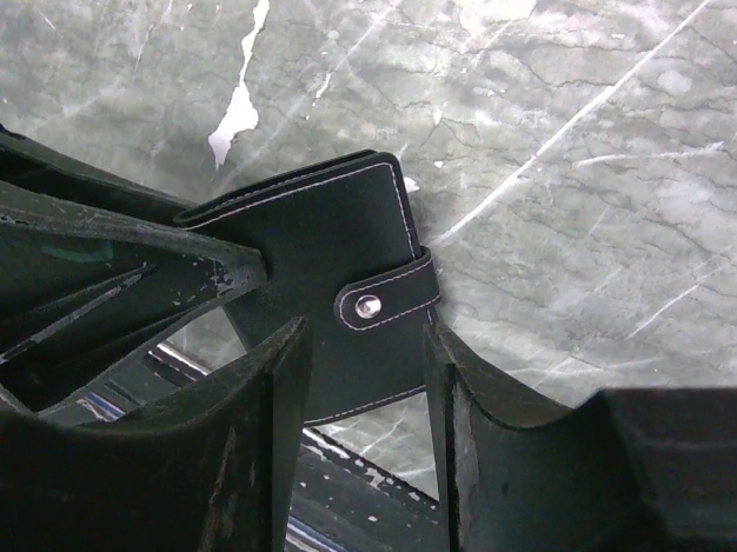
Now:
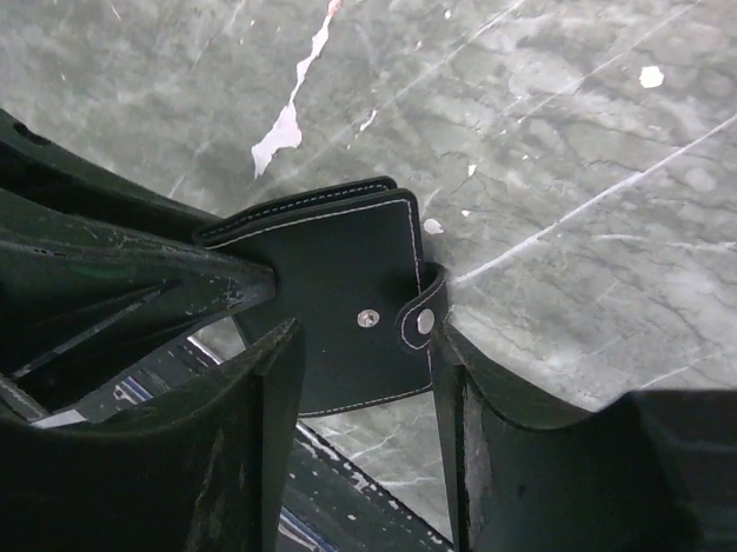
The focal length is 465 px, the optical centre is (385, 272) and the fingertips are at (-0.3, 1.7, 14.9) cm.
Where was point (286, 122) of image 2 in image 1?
[240, 104]
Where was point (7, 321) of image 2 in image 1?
out of view
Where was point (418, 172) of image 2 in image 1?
[383, 130]
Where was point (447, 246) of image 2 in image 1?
[426, 203]
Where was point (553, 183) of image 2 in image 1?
[524, 114]
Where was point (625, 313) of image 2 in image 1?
[622, 240]
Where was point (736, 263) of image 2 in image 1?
[727, 163]
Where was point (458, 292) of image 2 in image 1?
[444, 250]
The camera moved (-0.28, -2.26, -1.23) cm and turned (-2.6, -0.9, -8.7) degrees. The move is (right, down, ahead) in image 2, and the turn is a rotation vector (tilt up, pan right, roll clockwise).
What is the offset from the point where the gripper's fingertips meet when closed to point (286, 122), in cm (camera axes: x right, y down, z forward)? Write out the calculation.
Match in image 1: (240, 104)
Lens distortion: small
With the camera's turn undone = (240, 104) rotated by (2.6, 0.9, 8.7) degrees = (274, 61)
Parallax in y = 61 - 122 = -61 px
Pixels from centre = 61 - 272 = -211 px
Depth = (focal length * move down - pixels from centre * move ahead) / parallax = (465 * (-2.26) - (-211) * (-1.23)) / (-61) = (-1050.9 - 259.53) / (-61) = -1310.43 / (-61) = 21.5 cm
Right of the camera = (x - centre x) * depth / focal length = (286 - 385) * 21.5 / 465 = -4.6 cm
Down from the camera = (y - centre y) * depth / focal length = (122 - 272) * 21.5 / 465 = -6.9 cm
From the fingertips = (right, down, depth) - fingertips = (-4.6, -6.9, 21.5) - (-0.3, 1.7, 14.9) = (-4.3, -8.6, 6.6) cm
Would the fingertips close on that exact spot? no
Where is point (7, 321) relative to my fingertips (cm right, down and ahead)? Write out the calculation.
Match in image 1: out of view, so can't triangulate
Estimated depth ~ 13.0 cm
Right of the camera = (x - centre x) * depth / focal length = (7 - 385) * 13.0 / 465 = -10.6 cm
Down from the camera = (y - centre y) * depth / focal length = (321 - 272) * 13.0 / 465 = 1.4 cm
From the fingertips = (right, down, depth) - fingertips = (-10.6, 1.4, 13.0) - (-0.3, 1.7, 14.9) = (-10.3, -0.3, -1.9) cm
Would the fingertips close on that exact spot? no
